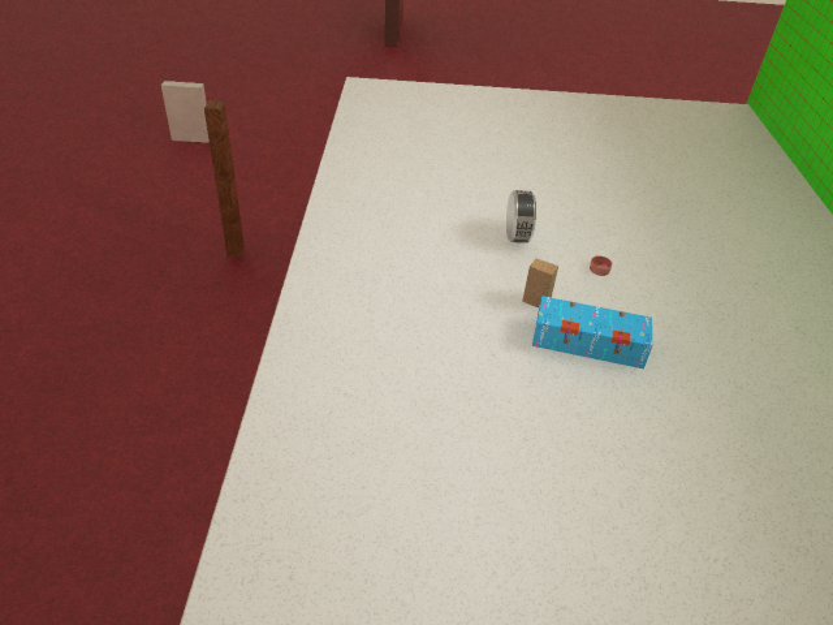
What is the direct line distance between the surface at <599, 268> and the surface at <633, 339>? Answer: About 19.8 cm.
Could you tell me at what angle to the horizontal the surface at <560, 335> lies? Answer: About 90 deg.
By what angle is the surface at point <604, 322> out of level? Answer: About 0 deg.
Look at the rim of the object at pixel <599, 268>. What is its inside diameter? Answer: About 3.2 cm.
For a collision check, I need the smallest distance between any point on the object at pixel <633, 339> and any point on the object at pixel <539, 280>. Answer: About 2.3 cm.
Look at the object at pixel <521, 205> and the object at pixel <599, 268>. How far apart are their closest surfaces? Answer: About 10.0 cm.
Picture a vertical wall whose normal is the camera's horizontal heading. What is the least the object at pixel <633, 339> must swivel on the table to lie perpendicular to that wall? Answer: About 79 deg.
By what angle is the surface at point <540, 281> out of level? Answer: About 90 deg.
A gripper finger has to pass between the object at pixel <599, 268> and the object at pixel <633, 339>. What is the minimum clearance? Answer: About 13.5 cm.
